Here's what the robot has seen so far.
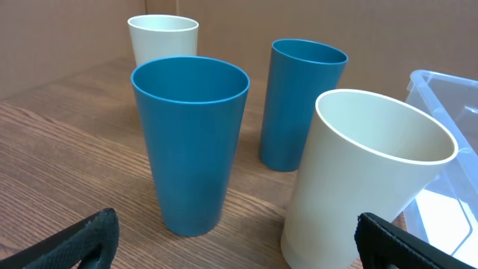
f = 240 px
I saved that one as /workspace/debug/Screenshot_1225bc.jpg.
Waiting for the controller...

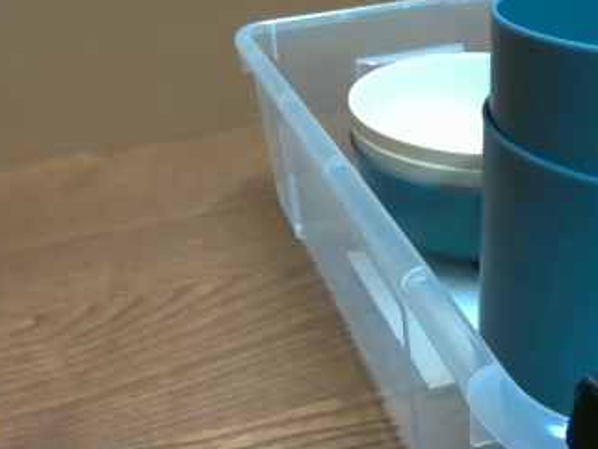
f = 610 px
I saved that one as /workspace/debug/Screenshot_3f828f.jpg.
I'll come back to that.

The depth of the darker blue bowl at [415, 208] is 35.9 centimetres.
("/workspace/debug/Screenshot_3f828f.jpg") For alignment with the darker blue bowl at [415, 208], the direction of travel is right.
